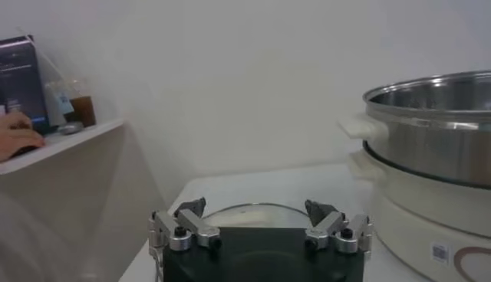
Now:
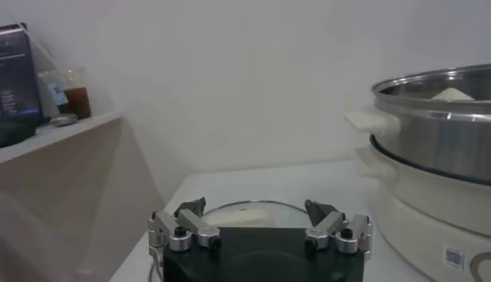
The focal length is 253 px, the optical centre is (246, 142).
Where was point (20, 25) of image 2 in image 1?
[27, 37]
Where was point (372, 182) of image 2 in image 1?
[367, 184]
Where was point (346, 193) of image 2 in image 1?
[342, 195]
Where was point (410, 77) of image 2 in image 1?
[399, 85]
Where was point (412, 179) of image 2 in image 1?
[401, 181]
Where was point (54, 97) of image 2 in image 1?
[61, 106]
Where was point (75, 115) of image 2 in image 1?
[81, 123]
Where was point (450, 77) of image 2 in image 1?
[436, 83]
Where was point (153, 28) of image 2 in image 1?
[155, 39]
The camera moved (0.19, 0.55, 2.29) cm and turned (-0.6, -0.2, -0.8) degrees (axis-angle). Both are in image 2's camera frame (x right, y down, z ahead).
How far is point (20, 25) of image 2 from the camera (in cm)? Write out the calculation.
Same point in image 1: (27, 37)
Lens distortion: small
Corrected for the turn = (27, 37) rotated by (0.6, 0.2, 0.8) degrees = (29, 31)
Shift in x = 29 − 20 = 9 px, too small to triangulate
Estimated depth ≈ 63.3 cm
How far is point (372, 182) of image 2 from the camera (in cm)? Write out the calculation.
Same point in image 1: (367, 184)
Lens distortion: small
Corrected for the turn = (367, 184) rotated by (0.6, 0.2, 0.8) degrees = (367, 183)
Shift in x = 367 − 372 = -5 px, too small to triangulate
Estimated depth ≈ 52.7 cm
